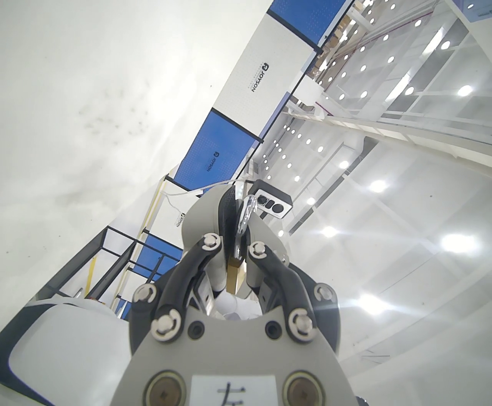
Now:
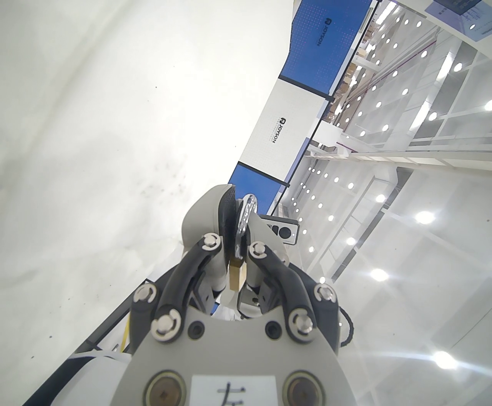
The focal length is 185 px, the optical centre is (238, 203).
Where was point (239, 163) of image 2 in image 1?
[212, 109]
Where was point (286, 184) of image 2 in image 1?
[260, 140]
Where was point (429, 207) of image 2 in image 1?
[383, 177]
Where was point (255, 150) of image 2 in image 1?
[231, 96]
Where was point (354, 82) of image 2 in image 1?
[345, 38]
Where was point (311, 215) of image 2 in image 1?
[279, 174]
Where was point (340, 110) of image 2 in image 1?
[325, 67]
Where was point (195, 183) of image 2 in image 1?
[161, 124]
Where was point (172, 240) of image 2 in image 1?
[132, 187]
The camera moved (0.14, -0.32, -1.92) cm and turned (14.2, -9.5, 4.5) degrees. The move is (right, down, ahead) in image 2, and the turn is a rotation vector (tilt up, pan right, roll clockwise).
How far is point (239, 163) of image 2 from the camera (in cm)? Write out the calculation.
Same point in image 1: (212, 109)
Lens distortion: small
Corrected for the turn = (212, 109) rotated by (-14.2, 9.5, -4.5) degrees = (239, 163)
Parallax in x = 239 - 239 = 0 px, too small to triangulate
Estimated depth ≈ 314.8 cm
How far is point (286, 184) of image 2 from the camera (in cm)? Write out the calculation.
Same point in image 1: (260, 140)
Lens distortion: small
Corrected for the turn = (260, 140) rotated by (-14.2, 9.5, -4.5) degrees = (287, 184)
Parallax in x = 287 - 286 = 1 px, too small to triangulate
Estimated depth ≈ 306.3 cm
